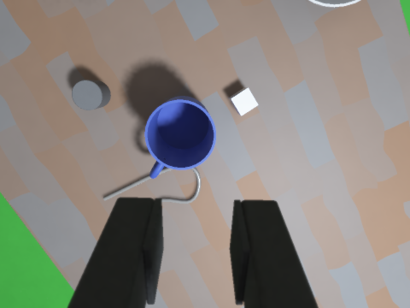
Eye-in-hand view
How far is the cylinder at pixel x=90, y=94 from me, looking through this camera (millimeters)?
393 mm

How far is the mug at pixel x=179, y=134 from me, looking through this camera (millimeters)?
453 mm

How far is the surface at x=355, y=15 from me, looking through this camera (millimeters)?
426 mm

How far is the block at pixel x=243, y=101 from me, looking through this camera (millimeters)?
420 mm

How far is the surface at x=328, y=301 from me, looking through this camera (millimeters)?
547 mm

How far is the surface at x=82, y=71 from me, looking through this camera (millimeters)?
428 mm

